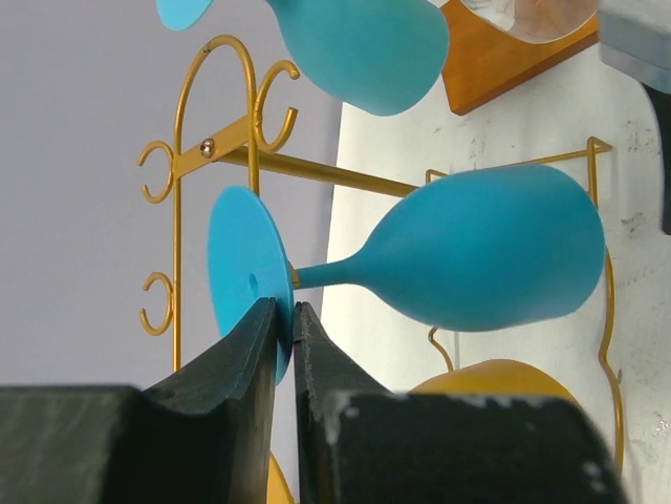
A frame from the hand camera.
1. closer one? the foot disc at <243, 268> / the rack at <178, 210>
The foot disc.
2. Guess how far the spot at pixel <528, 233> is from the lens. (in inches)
7.4 in.
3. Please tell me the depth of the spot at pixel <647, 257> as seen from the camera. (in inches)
14.7 in.
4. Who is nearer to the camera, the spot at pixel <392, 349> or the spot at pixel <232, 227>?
The spot at pixel <232, 227>.
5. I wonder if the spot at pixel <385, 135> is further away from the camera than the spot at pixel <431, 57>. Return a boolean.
True
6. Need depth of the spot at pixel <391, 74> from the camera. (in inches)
11.4 in.
